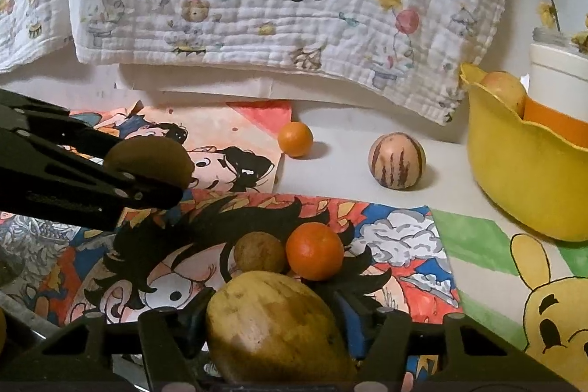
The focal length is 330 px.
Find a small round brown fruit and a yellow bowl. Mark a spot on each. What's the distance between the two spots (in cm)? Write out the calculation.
Small round brown fruit: pixel (258, 250), depth: about 18.2 cm
Yellow bowl: pixel (535, 181), depth: about 18.4 cm
Offset across the image: about 20.5 cm
Depth offset = 18.4 - 18.2 = 0.2 cm
Straight-line distance = sqrt(offset across the image^2 + depth offset^2) = sqrt(20.5^2 + 0.2^2) = 20.5 cm
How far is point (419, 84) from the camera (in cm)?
29.0
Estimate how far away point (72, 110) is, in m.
0.411
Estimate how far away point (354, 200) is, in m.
0.259
